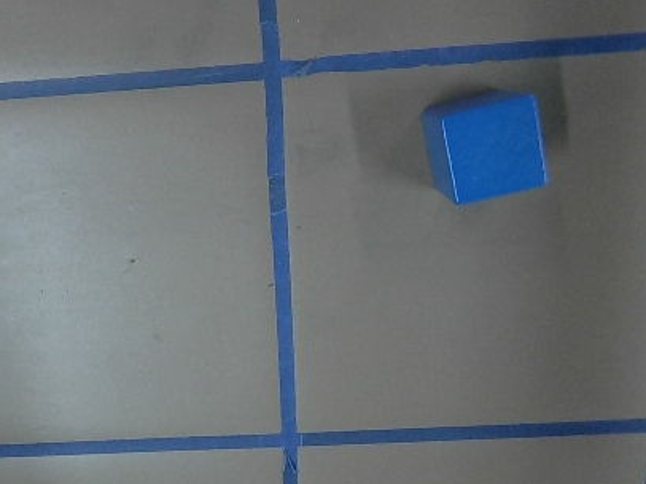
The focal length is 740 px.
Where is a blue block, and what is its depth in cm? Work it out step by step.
Location: (486, 140)
Edge pixels: (430, 158), (541, 134)
Apparent size = sqrt((541 - 430)^2 + (158 - 134)^2) = 114 px
Physical size ≈ 5.8 cm
Distance = focal length * physical size / apparent size = 740 * 5.8 / 114 = 37.6 cm
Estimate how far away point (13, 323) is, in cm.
48.2
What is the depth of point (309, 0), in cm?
41.9
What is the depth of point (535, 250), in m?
0.451
